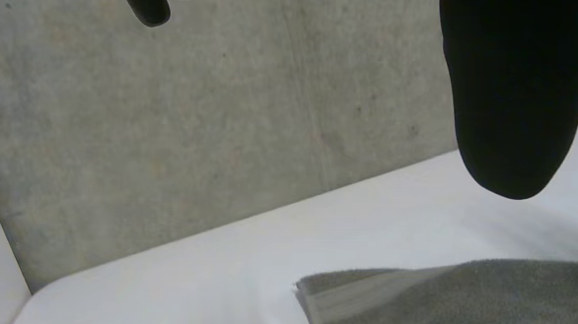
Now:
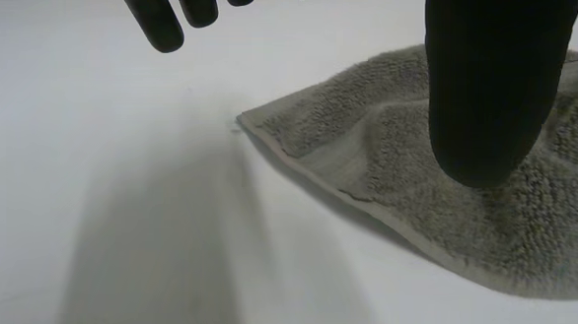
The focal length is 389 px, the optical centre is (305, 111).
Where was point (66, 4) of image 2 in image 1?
[130, 275]
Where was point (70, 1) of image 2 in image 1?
[133, 271]
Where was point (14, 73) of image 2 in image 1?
out of view
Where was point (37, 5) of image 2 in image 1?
[109, 279]
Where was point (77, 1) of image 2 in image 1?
[139, 270]
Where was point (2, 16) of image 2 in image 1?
[82, 299]
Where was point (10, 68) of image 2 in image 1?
out of view
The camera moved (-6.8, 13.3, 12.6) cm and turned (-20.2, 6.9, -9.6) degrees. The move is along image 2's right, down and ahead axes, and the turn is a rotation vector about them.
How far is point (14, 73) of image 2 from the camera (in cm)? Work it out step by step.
In image 1: out of view, so can't triangulate
Depth ≈ 35.7 cm
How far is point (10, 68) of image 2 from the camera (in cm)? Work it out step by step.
In image 1: out of view, so can't triangulate
Depth ≈ 36.7 cm
